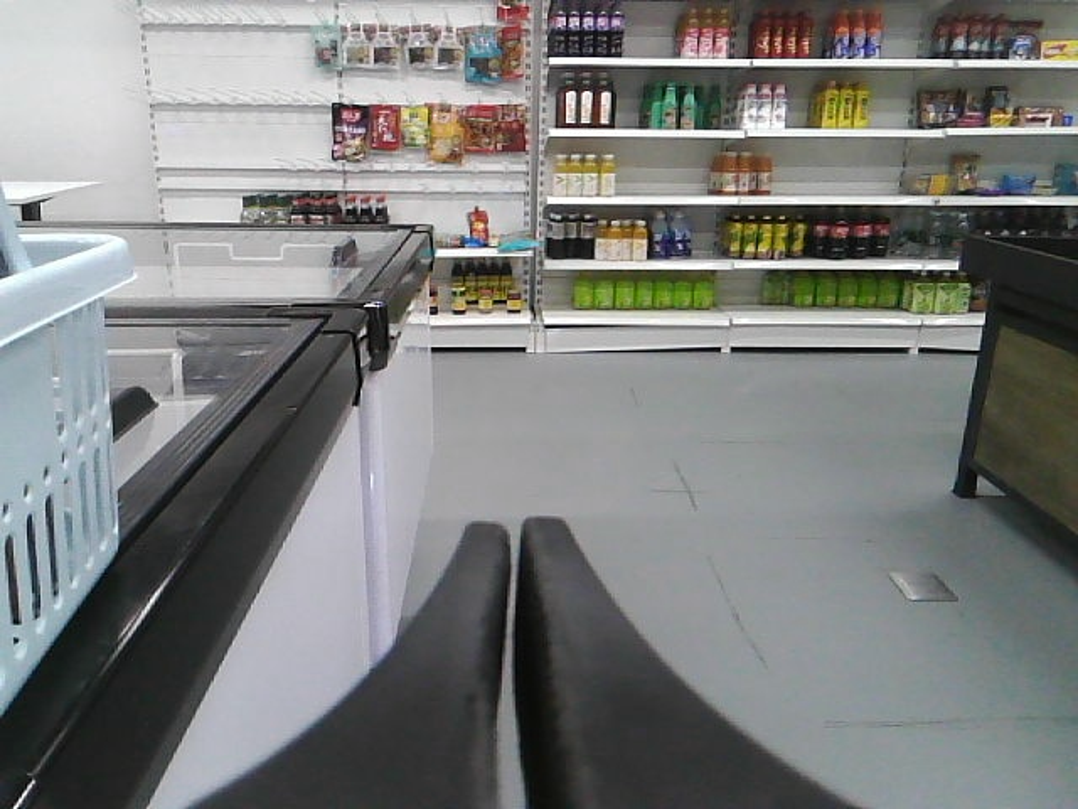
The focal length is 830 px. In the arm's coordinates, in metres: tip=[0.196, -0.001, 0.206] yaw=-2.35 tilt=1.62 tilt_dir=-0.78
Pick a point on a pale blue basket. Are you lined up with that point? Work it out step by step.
Pale blue basket: pixel (59, 457)
Where the gripper would land if lowered straight down: below the picture
Error right in the picture ≈ -0.170 m
Error up in the picture ≈ 0.196 m
Picture right, in the arm's axes = (cos(yaw), sin(yaw)) = (cos(-2.35), sin(-2.35)) = (-0.703, -0.711)
Picture up, in the arm's axes = (-sin(yaw), cos(yaw)) = (0.711, -0.703)
Move = error right · picture right + error up · picture up = -0.170 · (-0.703, -0.711) + 0.196 · (0.711, -0.703) = (0.259, -0.017) m
Target = tip + move = (0.196, -0.001) + (0.259, -0.017) = (0.455, -0.018) m
Length of the move = √(0.259² + (-0.017)²) = 0.260 m
Lined up (within 0.02 m)? 0.260 ≥ 0.02, so no
